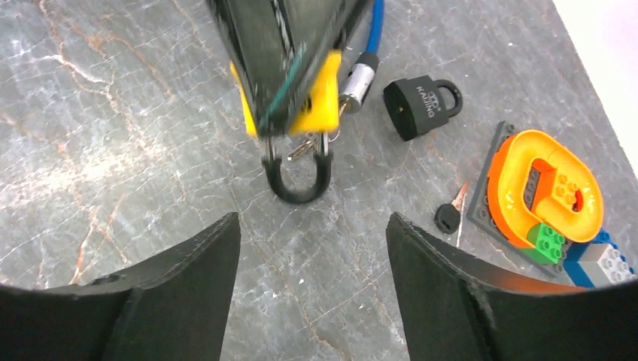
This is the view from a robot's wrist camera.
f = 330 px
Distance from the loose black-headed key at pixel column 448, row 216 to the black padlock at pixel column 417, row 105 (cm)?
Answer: 11.2
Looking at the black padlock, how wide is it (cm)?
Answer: 5.2
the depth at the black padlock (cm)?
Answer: 30.0
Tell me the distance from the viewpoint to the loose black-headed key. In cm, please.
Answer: 31.6
